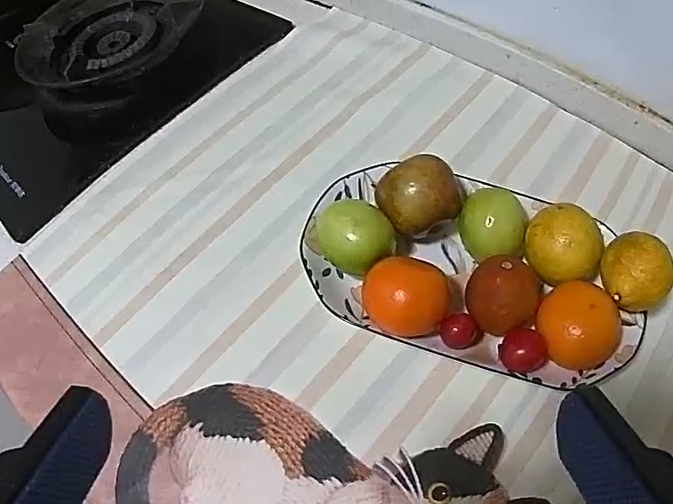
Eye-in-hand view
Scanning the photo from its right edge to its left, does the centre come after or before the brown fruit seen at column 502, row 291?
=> after
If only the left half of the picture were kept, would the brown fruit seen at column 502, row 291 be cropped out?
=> yes
